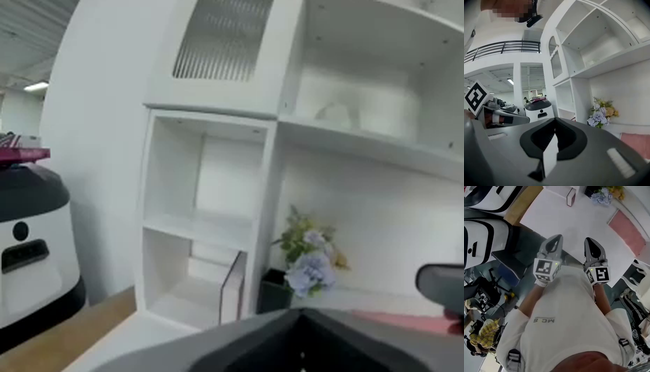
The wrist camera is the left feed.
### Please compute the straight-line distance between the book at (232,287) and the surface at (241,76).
Around 0.402m, point to point.

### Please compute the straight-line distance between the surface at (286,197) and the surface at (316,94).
Around 0.325m, point to point.

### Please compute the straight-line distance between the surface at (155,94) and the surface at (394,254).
Around 0.776m, point to point.

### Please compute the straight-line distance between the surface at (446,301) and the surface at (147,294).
Around 0.597m, point to point.

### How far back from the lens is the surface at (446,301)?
I'd say 0.078m.

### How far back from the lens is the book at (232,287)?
0.380m or so.

